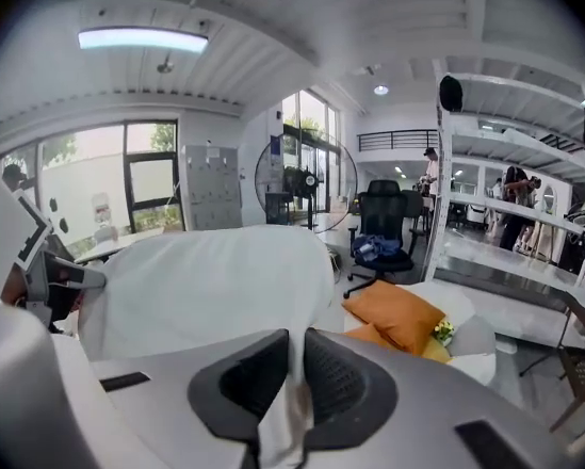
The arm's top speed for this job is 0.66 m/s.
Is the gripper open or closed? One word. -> Closed
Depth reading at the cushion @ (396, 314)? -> That's 0.80 m.
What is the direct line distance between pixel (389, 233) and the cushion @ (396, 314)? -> Close to 1.12 m.
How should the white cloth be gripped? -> Gently pinch a fold of it.
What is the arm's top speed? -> The arm's top speed is 0.66 m/s.
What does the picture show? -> A gripper holds white fabric in a bright, white-walled room with a fan, an office chair, cushions and tall shelving.
